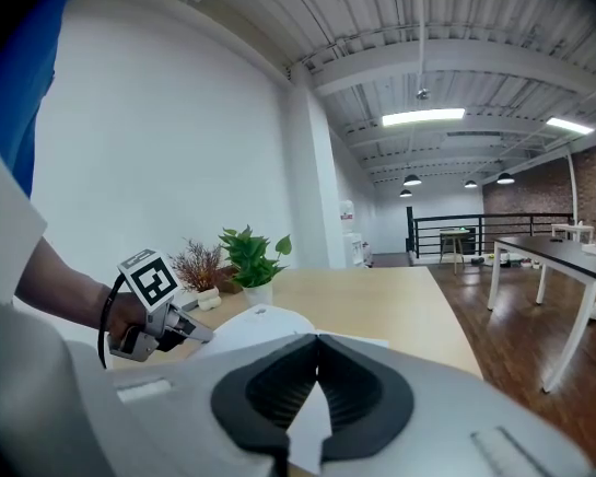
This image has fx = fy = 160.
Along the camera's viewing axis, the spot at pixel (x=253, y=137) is 117.3 cm out.
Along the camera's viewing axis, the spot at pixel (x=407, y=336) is 27.3 cm out.
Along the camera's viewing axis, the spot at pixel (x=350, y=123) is 283.0 cm out.
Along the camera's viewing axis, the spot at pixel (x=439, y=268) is 238.8 cm out.
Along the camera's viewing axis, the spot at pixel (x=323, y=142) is 166.4 cm out.
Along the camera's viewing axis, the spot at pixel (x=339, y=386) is 6.6 cm out.
